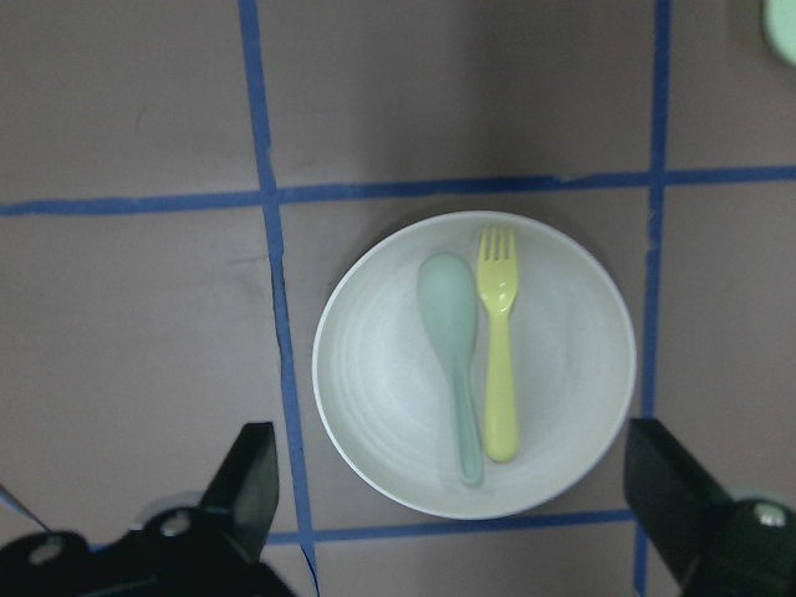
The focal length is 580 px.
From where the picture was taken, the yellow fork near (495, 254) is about 36.7 cm away.
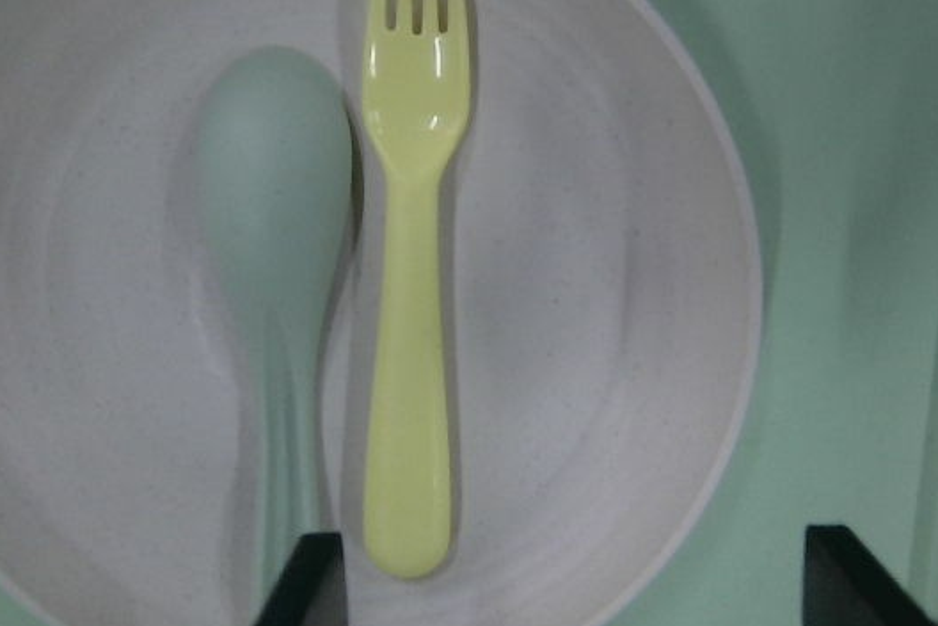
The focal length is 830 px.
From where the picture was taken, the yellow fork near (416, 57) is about 19.3 cm away.
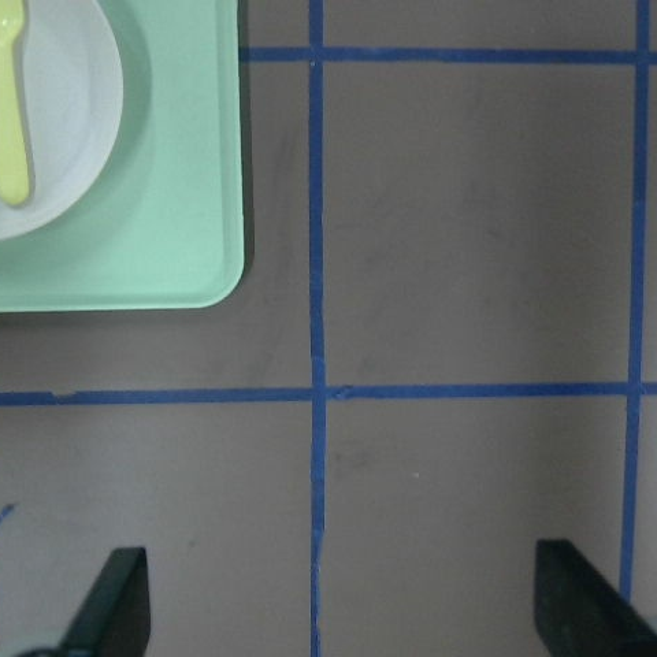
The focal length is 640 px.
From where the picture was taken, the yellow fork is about 42.7 cm away.
